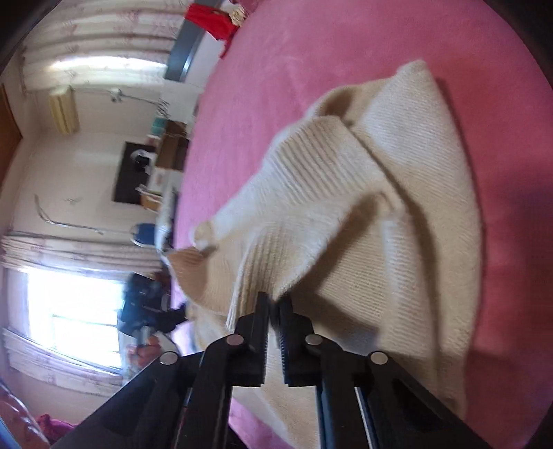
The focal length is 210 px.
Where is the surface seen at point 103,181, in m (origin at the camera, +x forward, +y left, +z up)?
(1.773, 1.915, 0.654)

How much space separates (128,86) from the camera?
1144 millimetres

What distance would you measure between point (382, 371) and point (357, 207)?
71 mm

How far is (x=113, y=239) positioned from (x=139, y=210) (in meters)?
0.432

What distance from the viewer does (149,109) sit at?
4.941 ft

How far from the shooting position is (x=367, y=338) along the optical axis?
0.087 meters

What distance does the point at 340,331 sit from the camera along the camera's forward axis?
0.328ft

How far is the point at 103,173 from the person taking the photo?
5.819 ft

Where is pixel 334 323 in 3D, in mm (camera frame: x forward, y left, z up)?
(103, -34, -45)

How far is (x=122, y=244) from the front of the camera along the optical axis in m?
1.800

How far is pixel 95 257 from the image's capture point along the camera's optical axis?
4.878 feet

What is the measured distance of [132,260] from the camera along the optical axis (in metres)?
1.695

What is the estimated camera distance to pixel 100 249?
154.7 centimetres

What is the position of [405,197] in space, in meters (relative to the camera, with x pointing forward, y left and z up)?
(0.081, -0.062, 0.019)
